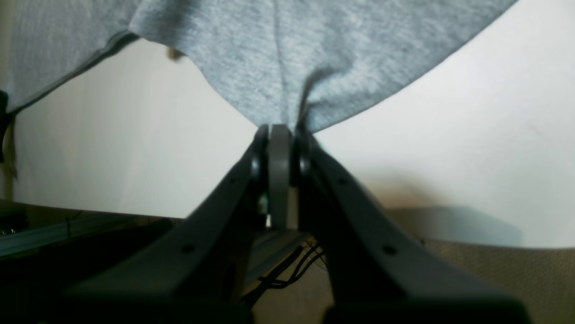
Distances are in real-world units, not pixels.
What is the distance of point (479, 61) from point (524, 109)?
2.2 cm

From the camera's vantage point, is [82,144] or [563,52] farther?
[82,144]

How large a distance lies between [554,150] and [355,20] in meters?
0.087

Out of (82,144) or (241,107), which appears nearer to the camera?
(241,107)

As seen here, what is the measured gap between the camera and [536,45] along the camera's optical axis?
79 mm

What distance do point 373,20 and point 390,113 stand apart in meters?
0.041

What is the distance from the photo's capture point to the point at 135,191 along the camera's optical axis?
198 mm

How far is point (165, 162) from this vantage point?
7.00 inches

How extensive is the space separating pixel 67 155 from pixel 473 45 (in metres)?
0.332

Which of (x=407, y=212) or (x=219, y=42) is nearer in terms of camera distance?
(x=407, y=212)

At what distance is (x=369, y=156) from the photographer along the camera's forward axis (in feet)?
0.356

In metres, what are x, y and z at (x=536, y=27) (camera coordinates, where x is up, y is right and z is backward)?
(0.044, 0.081, -0.079)

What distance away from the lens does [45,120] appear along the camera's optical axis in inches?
10.35

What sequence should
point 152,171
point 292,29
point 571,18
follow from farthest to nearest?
point 152,171
point 292,29
point 571,18

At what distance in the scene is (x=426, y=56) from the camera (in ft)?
0.316

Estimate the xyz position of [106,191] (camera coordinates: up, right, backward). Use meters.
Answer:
(-0.026, -0.161, -0.217)

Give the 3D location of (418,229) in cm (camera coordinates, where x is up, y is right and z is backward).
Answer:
(-2.8, 5.4, -10.2)

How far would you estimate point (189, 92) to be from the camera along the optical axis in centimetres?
16.1

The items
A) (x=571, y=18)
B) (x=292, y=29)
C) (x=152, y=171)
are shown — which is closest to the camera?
(x=571, y=18)

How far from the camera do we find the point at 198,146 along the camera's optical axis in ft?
0.530

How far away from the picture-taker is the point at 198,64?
0.498 feet

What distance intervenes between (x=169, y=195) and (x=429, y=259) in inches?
6.74

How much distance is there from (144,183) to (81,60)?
0.424 feet
